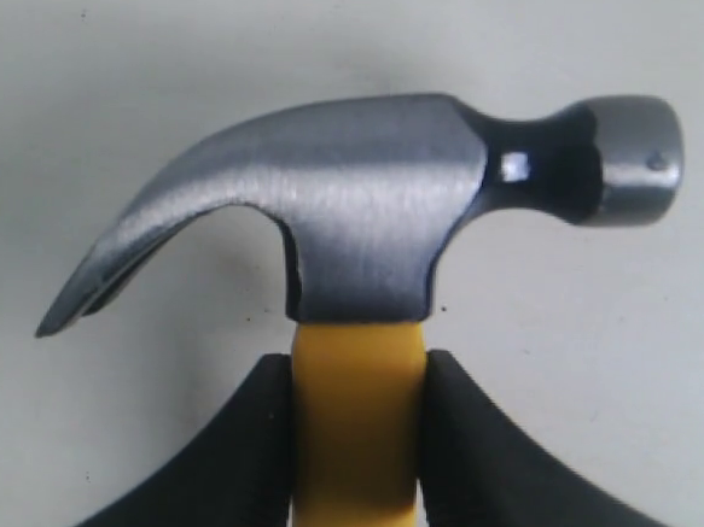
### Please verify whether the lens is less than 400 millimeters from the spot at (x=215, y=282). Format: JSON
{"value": true}

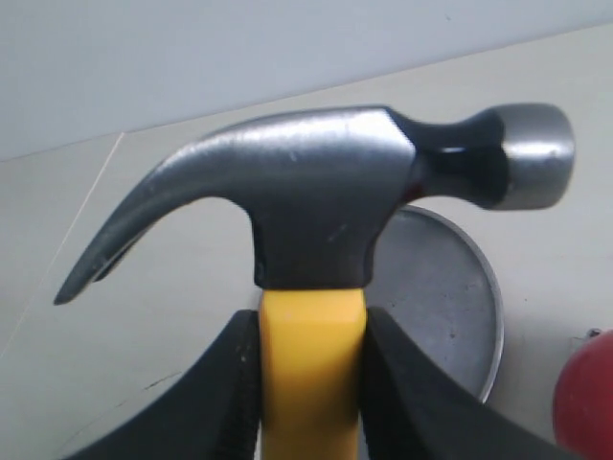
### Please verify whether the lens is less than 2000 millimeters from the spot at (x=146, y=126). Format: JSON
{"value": true}

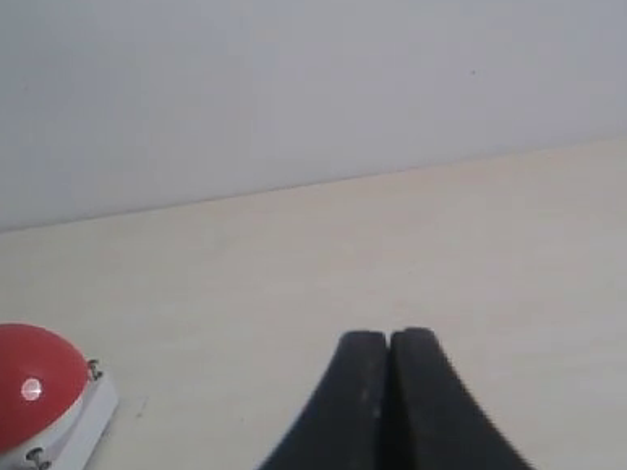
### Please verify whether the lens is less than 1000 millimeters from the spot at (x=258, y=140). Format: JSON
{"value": true}

